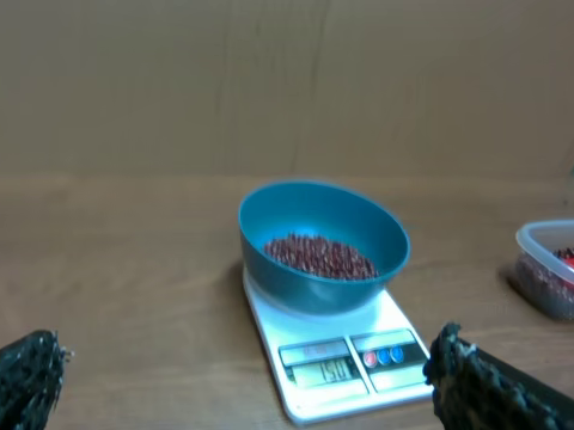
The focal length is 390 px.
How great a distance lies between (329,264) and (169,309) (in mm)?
171

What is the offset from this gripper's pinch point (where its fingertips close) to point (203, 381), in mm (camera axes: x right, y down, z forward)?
(-62, 111, 235)

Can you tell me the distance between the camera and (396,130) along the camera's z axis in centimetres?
72.3

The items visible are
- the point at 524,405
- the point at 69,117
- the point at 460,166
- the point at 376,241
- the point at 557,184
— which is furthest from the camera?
the point at 557,184

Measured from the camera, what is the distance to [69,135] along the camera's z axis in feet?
1.813

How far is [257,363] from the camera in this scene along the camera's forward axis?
1.172 ft

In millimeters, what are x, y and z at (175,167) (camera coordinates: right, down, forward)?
(-186, -79, 633)

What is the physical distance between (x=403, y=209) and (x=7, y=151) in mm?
624

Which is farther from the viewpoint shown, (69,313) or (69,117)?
(69,117)

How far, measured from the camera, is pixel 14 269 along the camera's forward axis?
15.59 inches

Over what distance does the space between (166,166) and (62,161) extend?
0.520ft

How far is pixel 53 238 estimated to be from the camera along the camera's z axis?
0.448 m

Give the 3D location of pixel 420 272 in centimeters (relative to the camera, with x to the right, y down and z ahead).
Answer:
(17.2, 7.5, 52.1)

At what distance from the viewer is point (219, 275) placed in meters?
0.449

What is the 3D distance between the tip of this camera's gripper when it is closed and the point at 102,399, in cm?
27.3

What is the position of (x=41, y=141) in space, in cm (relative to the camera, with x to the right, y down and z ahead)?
(-36.6, -11.0, 54.5)

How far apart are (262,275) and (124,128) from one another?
36.9cm

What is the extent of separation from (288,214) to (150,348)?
20.9cm

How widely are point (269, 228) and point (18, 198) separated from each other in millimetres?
357

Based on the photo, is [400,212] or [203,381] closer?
[203,381]

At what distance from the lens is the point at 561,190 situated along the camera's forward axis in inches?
33.49

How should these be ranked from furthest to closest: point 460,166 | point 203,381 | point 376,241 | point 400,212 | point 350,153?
point 460,166
point 350,153
point 400,212
point 376,241
point 203,381

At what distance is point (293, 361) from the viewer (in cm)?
34.4

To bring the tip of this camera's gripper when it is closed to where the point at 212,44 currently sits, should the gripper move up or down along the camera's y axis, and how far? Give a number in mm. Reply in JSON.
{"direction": "up", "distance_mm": 278}

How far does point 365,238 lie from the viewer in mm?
446

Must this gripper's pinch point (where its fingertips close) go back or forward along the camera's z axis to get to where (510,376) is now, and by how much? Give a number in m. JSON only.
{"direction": "back", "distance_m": 0.019}
